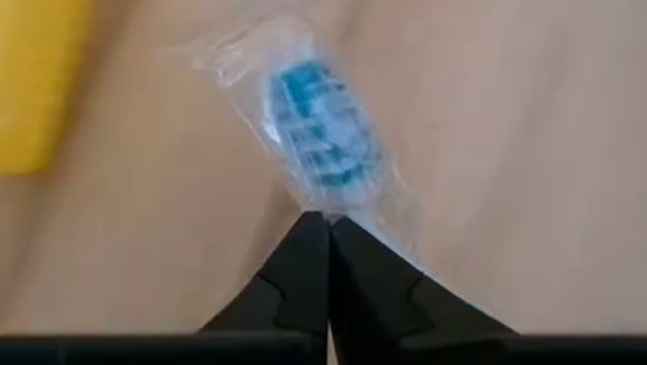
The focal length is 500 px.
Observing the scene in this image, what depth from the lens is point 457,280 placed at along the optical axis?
0.160m

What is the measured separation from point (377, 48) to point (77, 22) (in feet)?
0.347

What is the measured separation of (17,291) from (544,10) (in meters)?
0.199

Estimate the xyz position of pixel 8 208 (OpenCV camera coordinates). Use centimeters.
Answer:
(-10.6, 0.9, 15.9)

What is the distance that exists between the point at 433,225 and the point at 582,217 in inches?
1.84

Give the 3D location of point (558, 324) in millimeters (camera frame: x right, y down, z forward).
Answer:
(70, 42, 159)

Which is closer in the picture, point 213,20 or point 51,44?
point 51,44

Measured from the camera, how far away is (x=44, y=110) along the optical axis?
0.154 m

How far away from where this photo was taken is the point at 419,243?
0.529 ft

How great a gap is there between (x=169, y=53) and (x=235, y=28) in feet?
0.081

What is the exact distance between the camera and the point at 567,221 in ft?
0.537

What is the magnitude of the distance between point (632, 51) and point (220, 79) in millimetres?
139

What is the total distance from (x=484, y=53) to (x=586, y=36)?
0.114 ft

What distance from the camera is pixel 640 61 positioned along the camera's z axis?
17.2 cm

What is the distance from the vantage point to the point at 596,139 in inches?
6.61

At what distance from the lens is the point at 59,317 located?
15.5cm

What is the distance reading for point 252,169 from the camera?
6.44 inches

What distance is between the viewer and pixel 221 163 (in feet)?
0.536

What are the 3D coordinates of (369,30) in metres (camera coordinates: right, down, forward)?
(0.016, -0.053, 0.172)
